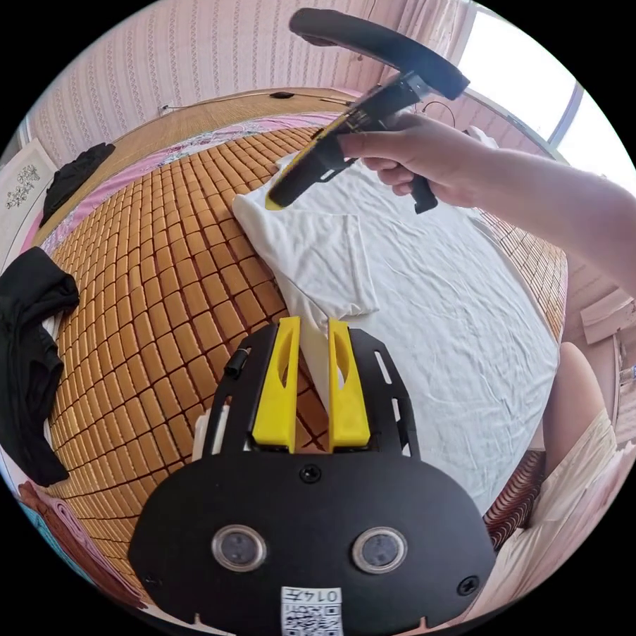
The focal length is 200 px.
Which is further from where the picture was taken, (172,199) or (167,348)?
(172,199)

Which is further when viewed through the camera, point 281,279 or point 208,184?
point 208,184

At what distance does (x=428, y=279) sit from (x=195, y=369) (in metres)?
0.291

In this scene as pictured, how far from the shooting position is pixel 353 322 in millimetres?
199

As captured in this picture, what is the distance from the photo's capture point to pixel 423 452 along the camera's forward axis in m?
0.155

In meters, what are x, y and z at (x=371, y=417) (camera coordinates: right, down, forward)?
(0.020, 0.037, 0.066)

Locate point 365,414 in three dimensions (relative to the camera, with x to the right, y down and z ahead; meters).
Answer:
(0.017, 0.036, 0.067)

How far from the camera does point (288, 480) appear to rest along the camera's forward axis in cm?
4.3

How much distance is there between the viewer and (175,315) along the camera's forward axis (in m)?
0.179

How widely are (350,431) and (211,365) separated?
0.508 feet

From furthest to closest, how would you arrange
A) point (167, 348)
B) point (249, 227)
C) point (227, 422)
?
point (249, 227) → point (167, 348) → point (227, 422)

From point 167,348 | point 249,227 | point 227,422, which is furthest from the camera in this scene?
point 249,227

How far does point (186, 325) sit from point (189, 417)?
9.1 cm

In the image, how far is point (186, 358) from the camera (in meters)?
0.167

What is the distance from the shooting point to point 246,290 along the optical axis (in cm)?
20.2

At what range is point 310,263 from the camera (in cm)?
22.1

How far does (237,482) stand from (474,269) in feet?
1.218

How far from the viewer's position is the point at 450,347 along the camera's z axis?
200 mm

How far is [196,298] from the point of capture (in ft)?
0.618

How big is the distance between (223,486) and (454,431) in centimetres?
22.8

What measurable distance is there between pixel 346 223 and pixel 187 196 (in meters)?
0.267

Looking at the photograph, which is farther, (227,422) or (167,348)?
(167,348)

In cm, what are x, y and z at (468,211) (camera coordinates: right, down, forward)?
(32.8, -23.2, 31.9)
